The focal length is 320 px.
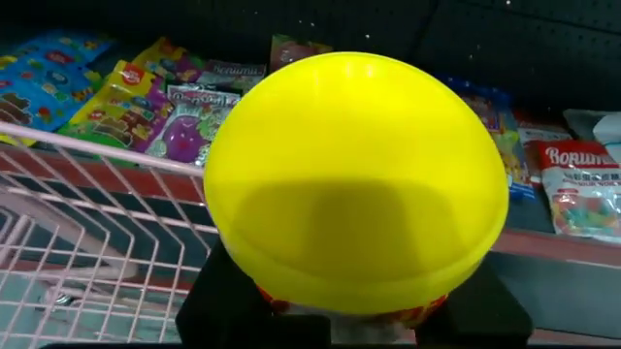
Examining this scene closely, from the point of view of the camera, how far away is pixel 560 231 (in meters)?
0.475

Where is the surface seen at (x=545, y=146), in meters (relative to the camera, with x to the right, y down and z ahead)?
(0.384, -0.049, 0.517)

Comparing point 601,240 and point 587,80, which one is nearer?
point 601,240

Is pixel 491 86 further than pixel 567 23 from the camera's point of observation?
Yes

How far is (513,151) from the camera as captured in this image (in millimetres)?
515

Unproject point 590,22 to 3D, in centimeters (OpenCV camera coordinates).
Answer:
(43.3, -23.9, 49.4)

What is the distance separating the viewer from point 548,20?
19.40 inches

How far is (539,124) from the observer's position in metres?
0.592

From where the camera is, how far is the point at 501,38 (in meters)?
0.522

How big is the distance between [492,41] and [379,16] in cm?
19.9

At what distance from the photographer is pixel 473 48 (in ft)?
1.781

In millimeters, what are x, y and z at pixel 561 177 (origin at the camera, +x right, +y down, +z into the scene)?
(391, 2, 494)

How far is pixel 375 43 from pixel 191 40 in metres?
0.314

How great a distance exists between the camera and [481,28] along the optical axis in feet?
1.673

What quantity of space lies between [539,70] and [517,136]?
0.466 ft

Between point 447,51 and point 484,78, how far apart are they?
101 millimetres

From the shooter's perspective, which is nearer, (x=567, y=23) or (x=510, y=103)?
(x=567, y=23)

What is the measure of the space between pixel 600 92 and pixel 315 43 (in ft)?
1.825

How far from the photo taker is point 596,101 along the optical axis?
627 millimetres

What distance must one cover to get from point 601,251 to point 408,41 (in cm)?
44.3

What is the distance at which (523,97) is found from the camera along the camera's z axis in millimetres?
618
